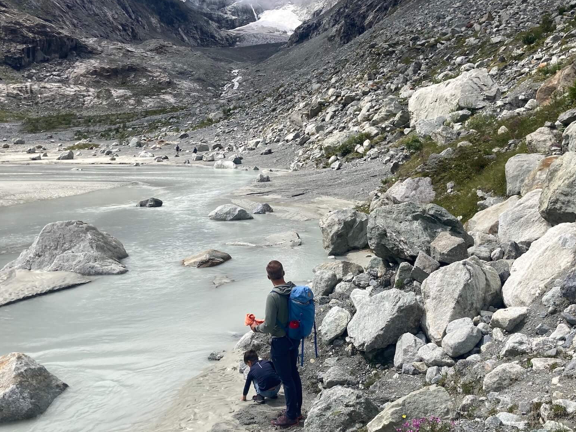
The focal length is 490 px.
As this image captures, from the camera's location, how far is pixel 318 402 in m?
6.23

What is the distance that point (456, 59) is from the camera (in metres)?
39.8

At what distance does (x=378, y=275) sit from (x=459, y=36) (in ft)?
139

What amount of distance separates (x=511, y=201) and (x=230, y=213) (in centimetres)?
1408

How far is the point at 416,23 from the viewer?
2478 inches

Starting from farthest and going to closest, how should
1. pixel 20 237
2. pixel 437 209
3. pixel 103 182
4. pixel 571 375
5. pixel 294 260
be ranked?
pixel 103 182
pixel 20 237
pixel 294 260
pixel 437 209
pixel 571 375

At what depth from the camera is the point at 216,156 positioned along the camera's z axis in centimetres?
5236

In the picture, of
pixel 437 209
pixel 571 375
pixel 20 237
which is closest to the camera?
pixel 571 375

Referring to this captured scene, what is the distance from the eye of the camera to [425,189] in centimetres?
1712

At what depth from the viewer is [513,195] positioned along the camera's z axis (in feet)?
41.6

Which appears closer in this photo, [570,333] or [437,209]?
[570,333]

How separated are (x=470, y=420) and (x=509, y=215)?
22.2 feet

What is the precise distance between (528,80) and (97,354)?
22.1m

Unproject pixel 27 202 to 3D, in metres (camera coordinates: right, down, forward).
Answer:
(-15.15, -0.79, 29.79)

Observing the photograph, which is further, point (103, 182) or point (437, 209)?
point (103, 182)

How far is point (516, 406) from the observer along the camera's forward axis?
5.04 m

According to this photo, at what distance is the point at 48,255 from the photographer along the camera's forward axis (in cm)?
1553

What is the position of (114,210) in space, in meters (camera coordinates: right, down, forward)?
(-9.14, -0.28, 26.73)

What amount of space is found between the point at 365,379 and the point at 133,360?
15.2ft

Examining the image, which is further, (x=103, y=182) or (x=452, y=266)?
(x=103, y=182)

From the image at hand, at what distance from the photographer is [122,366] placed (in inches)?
371

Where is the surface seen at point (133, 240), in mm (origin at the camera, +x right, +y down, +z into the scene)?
(-6080, 988, 19884)

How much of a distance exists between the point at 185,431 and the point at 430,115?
24.5m
